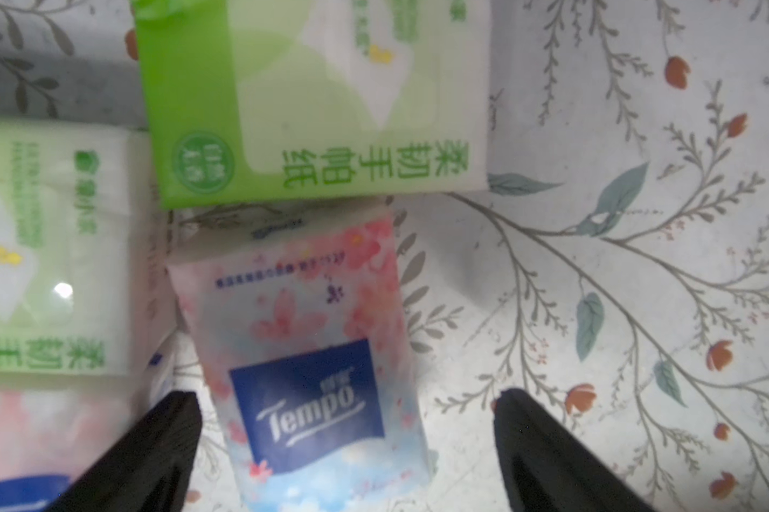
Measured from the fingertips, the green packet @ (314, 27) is 8.6cm away.
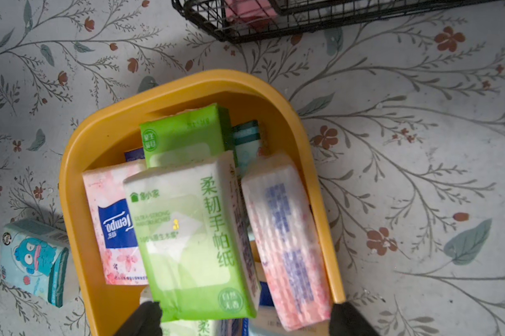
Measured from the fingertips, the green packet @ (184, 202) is 5.9cm away.
